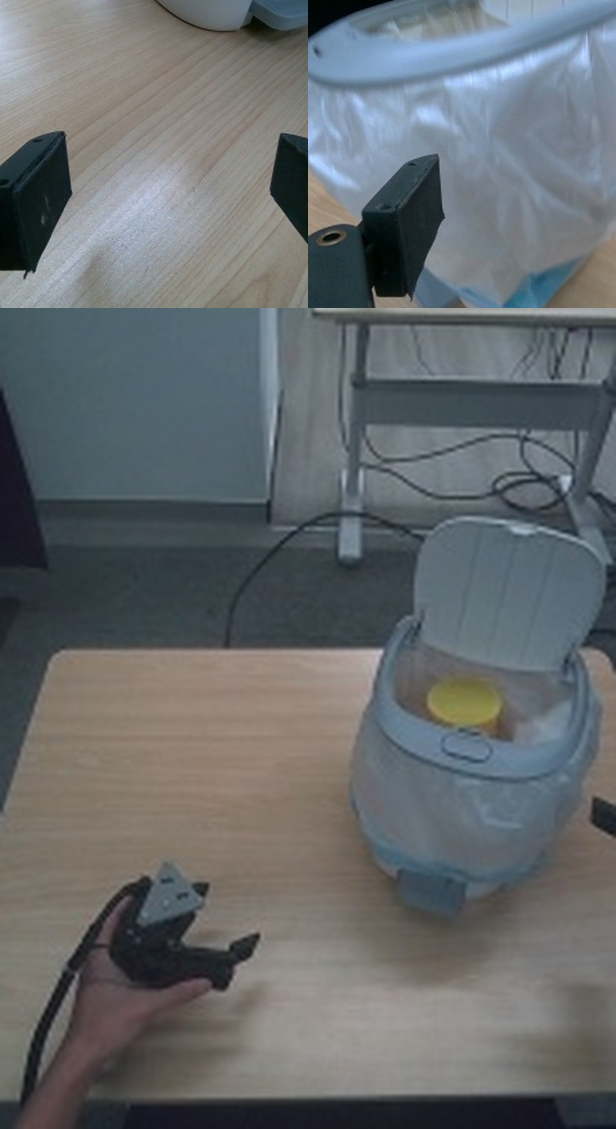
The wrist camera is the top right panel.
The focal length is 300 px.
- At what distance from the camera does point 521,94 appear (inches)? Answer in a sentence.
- Relative to the camera, point 521,94 sits at a depth of 5.0 in.
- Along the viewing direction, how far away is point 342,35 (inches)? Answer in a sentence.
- The z-distance from the camera to point 342,35 is 7.2 in.
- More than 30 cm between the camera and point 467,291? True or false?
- False
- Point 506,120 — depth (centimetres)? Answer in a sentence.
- Seen from the camera, point 506,120 lies at a depth of 12.8 cm.
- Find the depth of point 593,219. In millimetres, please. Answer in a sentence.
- Relative to the camera, point 593,219 sits at a depth of 175 mm.
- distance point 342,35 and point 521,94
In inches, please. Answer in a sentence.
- The distance of point 342,35 from point 521,94 is about 4.7 in.
